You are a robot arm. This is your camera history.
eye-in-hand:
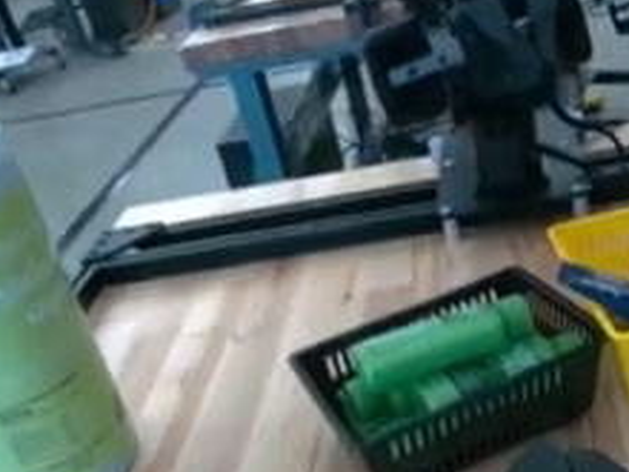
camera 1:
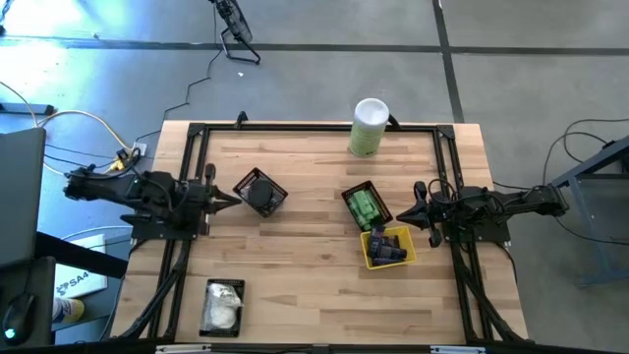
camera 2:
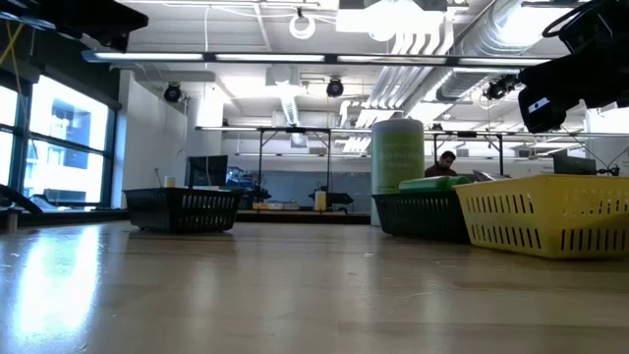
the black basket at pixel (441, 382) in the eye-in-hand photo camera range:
48 centimeters
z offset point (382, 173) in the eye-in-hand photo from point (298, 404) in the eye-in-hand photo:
34 centimeters
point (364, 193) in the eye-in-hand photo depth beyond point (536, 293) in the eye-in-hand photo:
30 centimeters
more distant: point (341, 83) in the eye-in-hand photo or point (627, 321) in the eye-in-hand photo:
point (341, 83) in the eye-in-hand photo
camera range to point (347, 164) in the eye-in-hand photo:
278 centimeters
